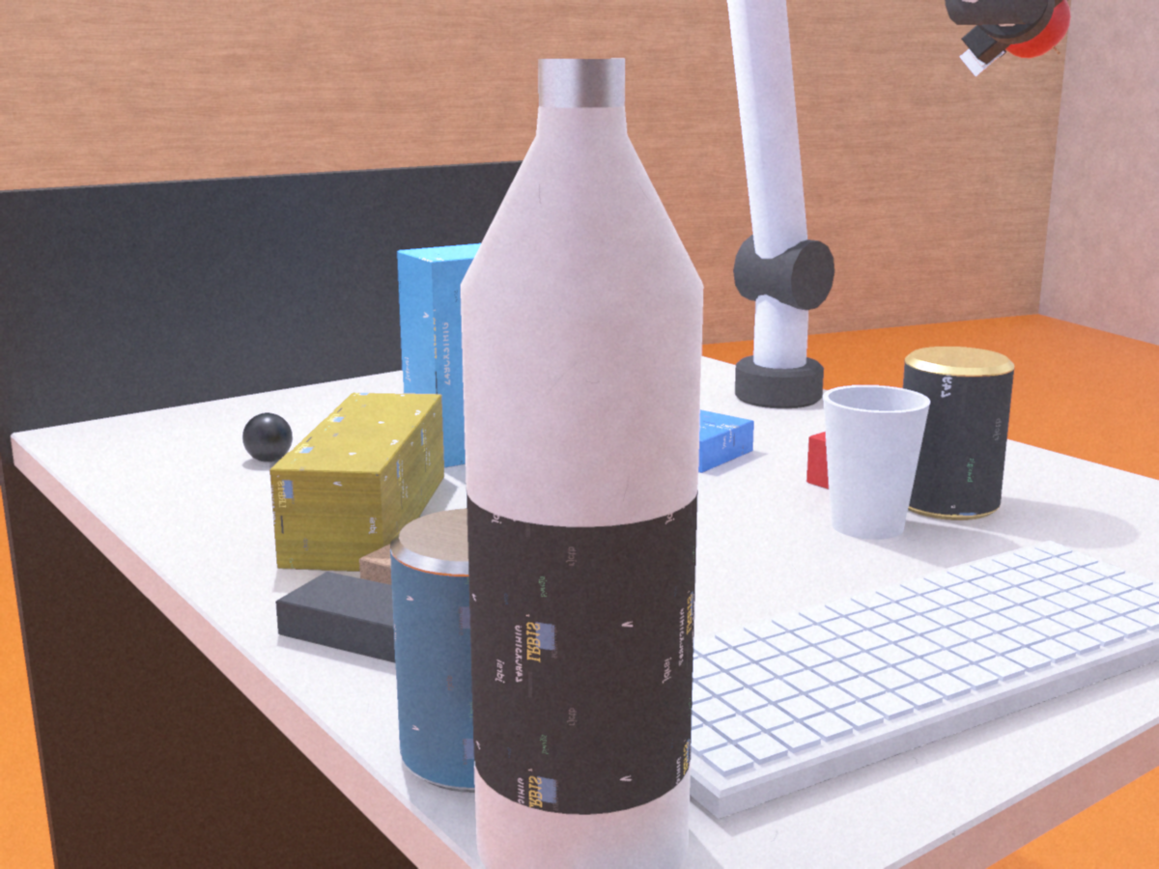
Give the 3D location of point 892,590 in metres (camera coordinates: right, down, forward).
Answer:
(0.181, 0.090, 0.725)

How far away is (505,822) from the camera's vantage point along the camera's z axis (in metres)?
0.485

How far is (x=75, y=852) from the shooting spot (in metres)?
1.215

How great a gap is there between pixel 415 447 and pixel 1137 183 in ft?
12.908

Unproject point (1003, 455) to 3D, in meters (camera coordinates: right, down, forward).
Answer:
(0.296, 0.015, 0.879)

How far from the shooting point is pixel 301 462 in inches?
31.26

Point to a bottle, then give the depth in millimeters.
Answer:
(581, 497), 435 millimeters

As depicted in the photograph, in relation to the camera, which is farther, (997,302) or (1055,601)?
(997,302)

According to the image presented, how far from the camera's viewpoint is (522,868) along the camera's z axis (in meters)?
0.485

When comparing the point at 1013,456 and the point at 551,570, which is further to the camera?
the point at 1013,456

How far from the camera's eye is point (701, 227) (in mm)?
4067

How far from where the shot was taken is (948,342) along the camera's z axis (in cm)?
421.2

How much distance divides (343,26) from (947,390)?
3002 millimetres

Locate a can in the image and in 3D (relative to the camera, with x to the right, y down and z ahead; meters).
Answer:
[960,431], at (0.260, -0.002, 0.860)

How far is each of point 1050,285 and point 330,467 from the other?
4293mm

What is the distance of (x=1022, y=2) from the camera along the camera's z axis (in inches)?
43.48

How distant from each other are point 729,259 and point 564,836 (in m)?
3.767

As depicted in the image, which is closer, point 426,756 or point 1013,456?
point 426,756

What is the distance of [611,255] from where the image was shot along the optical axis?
420mm
